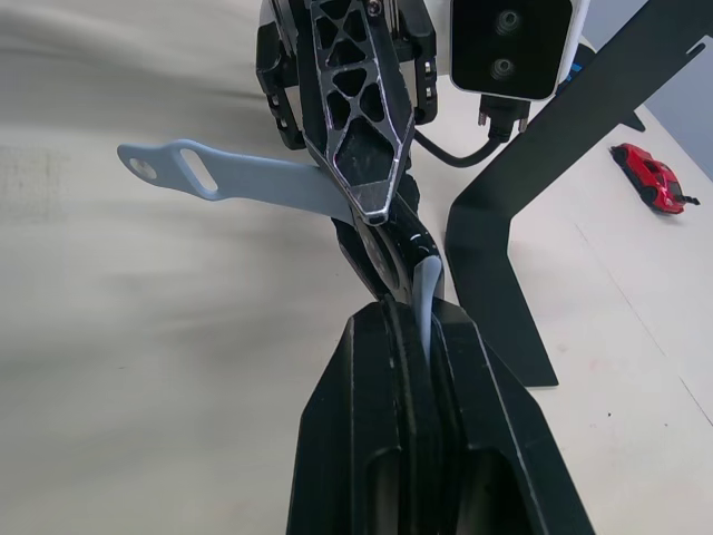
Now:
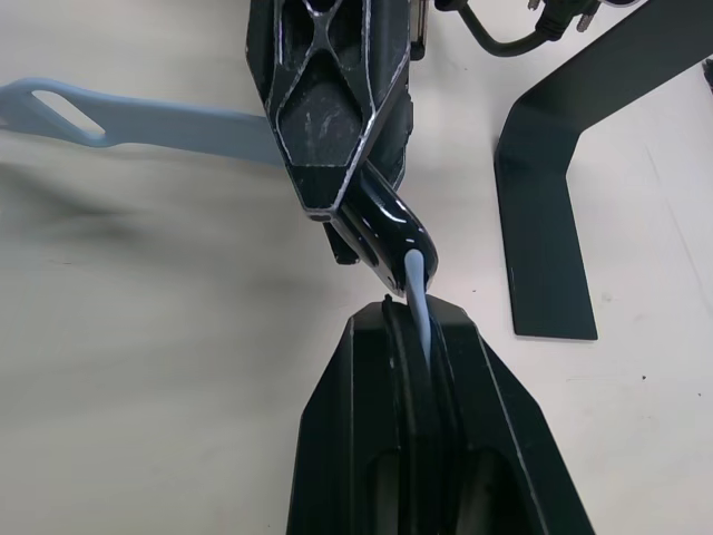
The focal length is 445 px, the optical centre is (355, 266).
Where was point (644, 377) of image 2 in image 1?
[610, 414]
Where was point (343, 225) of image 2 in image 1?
moved
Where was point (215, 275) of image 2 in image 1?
[233, 365]
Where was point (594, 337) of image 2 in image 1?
[555, 383]
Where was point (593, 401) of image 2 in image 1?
[565, 440]
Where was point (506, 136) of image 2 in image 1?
[450, 230]
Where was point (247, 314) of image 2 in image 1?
[261, 393]
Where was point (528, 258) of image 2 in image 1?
[486, 324]
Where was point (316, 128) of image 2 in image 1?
moved
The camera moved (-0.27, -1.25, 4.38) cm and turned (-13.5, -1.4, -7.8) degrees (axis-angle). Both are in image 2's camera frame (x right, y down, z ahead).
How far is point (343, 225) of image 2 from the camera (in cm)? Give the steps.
Same point in image 1: it moved, so can't triangulate
Estimated depth: about 8.4 cm
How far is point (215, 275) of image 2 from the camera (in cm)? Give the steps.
Same point in image 1: (233, 365)
Lens distortion: small
With the camera's turn undone = (233, 365) rotated by (13.5, 1.4, 7.8) degrees = (242, 242)
Shift in y = 242 - 275 = -33 px
Pixels from centre = 242 - 266 = -24 px
Depth = (focal length * move down - pixels from centre * move ahead) / shift = (445 * (-1.25) - (-24) * 4.38) / (-33) = (-556.25 - (-105.12)) / (-33) = -451.13 / (-33) = 13.7 cm
